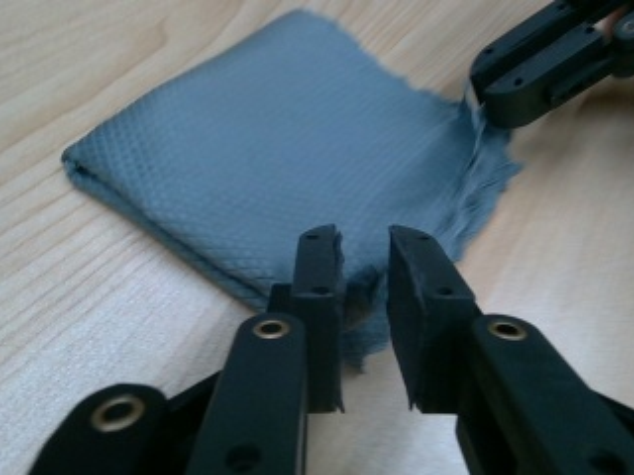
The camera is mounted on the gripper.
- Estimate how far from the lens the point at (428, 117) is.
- 6.5 inches.
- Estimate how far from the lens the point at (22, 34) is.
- 6.9 inches.
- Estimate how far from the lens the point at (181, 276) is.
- 5.1 inches.
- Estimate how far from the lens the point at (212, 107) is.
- 5.4 inches.
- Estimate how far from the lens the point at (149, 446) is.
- 2.1 inches.
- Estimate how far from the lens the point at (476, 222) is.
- 6.0 inches.
